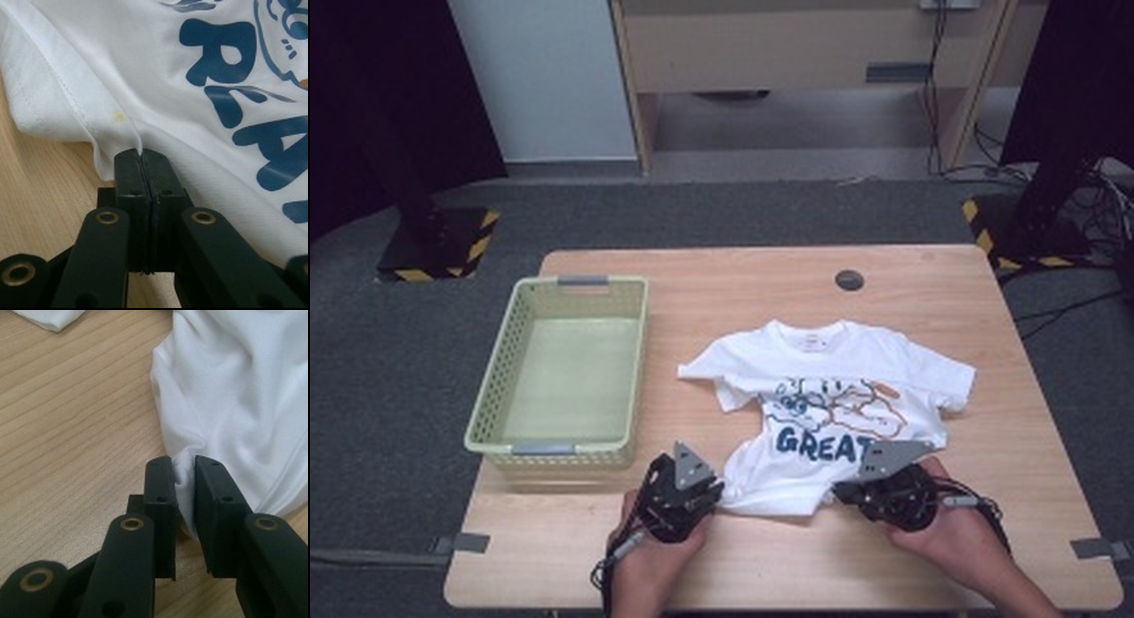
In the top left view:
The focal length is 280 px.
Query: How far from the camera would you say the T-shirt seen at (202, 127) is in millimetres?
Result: 123
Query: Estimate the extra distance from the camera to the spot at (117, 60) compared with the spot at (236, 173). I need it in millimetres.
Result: 23
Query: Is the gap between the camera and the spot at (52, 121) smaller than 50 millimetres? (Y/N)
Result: N
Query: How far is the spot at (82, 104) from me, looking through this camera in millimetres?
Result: 99
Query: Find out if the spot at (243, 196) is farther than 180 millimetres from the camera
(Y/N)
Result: N
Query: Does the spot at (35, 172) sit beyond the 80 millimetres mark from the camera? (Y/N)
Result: Y
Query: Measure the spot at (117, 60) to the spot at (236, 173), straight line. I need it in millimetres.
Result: 76
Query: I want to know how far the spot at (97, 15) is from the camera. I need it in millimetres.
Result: 138
